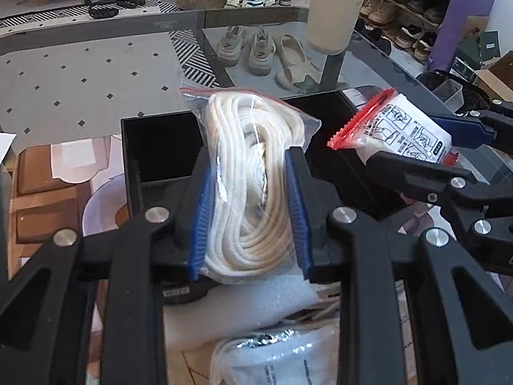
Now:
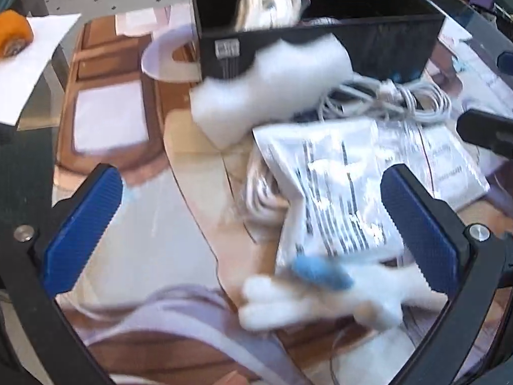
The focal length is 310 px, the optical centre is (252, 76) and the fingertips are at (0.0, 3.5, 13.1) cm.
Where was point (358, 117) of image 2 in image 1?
[323, 322]
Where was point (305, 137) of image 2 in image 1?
[267, 361]
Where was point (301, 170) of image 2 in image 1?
out of view
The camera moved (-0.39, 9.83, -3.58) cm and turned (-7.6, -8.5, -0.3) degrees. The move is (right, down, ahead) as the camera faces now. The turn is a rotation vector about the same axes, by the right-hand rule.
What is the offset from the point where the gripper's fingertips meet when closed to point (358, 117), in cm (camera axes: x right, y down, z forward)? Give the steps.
Same point in image 1: (323, 322)
Lens distortion: too large to triangulate
Depth ≈ 18.8 cm
Right of the camera ≈ 6.8 cm
Down from the camera ≈ 2.6 cm
Offset = (right, down, depth) − fingertips = (6.8, 2.6, 18.8) − (0.0, 3.5, 13.1) = (6.8, -0.9, 5.7) cm
Between the fingers? no
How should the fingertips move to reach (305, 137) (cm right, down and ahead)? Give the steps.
Same point in image 1: (267, 361)
Lens distortion: too large to triangulate
Depth ≈ 16.1 cm
Right of the camera = (x − centre x) × depth ÷ focal length = (305 − 252) × 16.1 ÷ 310 = 2.8 cm
Down from the camera = (y − centre y) × depth ÷ focal length = (137 − 76) × 16.1 ÷ 310 = 3.2 cm
Offset = (right, down, depth) − fingertips = (2.8, 3.2, 16.1) − (0.0, 3.5, 13.1) = (2.8, -0.3, 3.0) cm
Between the fingers? no
